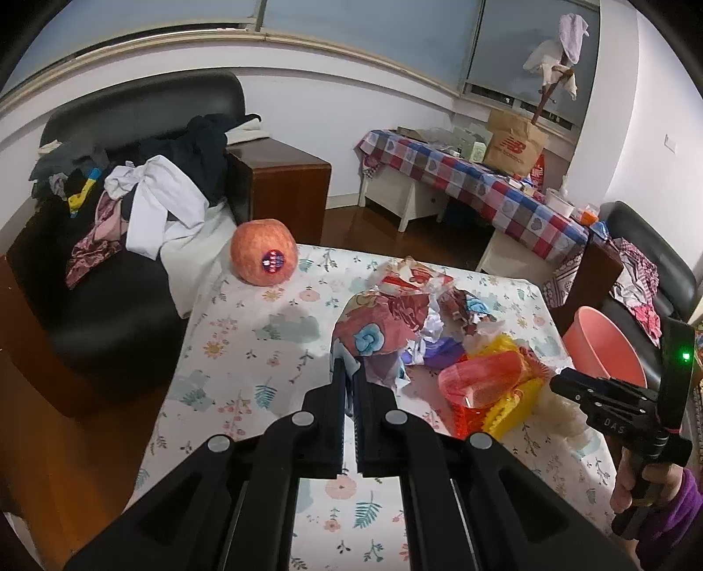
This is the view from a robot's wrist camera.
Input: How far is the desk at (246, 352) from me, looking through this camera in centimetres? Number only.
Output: 24.4
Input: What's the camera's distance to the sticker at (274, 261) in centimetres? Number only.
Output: 28.3
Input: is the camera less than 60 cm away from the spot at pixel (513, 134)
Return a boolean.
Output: False
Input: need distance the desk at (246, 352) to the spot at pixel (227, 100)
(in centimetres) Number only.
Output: 92.8
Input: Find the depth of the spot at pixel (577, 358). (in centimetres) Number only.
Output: 29.7
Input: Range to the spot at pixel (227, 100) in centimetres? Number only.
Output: 68.9
